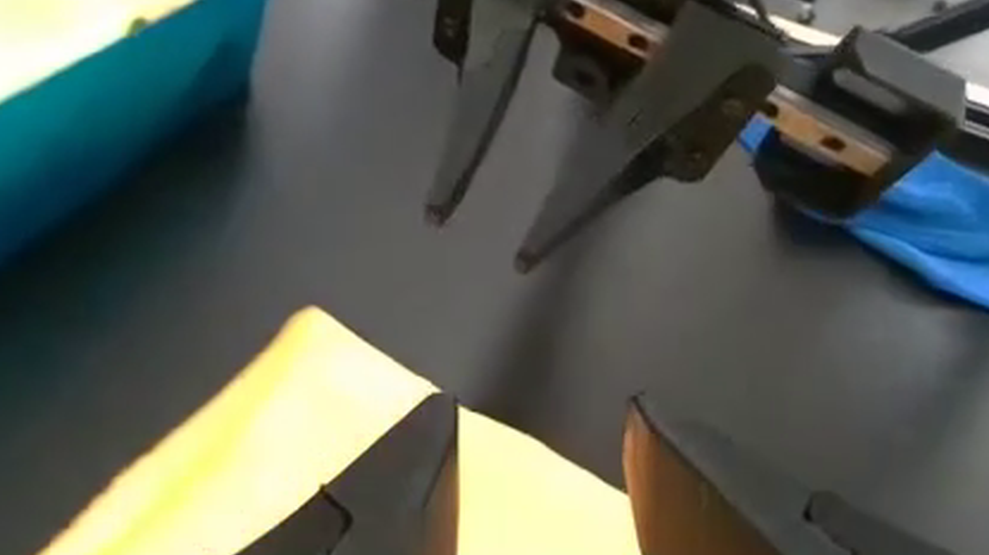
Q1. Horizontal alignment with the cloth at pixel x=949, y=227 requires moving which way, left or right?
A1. Aligning the TCP with the cloth at pixel x=949, y=227 requires a shift to the right.

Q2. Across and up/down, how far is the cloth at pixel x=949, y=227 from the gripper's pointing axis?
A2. To center the cloth at pixel x=949, y=227 on the tool axis, the gripper moves 263 millimeters to the right and 57 millimeters down.

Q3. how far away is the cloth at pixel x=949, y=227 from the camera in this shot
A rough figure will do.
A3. The cloth at pixel x=949, y=227 sits 444 millimeters from the camera.

